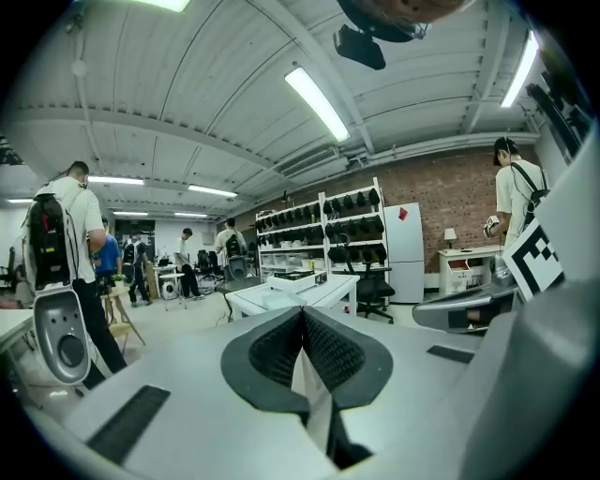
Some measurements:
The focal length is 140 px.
- What's the range from the camera to the table at <280, 296>?
- 0.72 metres
- In this picture, how far from the camera is the point at <194, 318>?
- 1.91 metres
